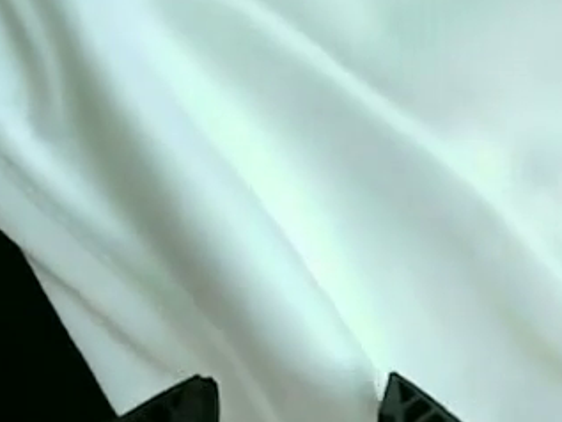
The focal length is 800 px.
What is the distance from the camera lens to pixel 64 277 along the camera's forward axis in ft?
0.442

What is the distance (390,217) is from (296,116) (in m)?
0.024

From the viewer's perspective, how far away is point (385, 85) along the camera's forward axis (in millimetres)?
136

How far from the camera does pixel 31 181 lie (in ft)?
0.426

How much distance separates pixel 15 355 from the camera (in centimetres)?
14.9

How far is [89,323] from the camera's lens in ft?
0.456

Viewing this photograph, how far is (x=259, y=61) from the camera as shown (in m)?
0.133

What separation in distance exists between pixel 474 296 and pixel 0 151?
0.085 m

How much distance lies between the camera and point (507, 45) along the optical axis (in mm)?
137

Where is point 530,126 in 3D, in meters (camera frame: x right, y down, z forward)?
(0.042, -0.014, 0.140)

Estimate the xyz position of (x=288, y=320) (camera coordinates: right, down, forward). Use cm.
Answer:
(0.1, 1.8, 13.0)

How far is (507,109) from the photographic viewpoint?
14.0cm

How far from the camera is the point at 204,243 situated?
129 mm

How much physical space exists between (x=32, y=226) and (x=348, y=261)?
54 mm

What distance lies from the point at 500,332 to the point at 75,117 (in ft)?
0.272

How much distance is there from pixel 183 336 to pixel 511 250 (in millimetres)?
59

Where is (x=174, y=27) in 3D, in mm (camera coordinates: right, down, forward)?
(-17, -29, 130)
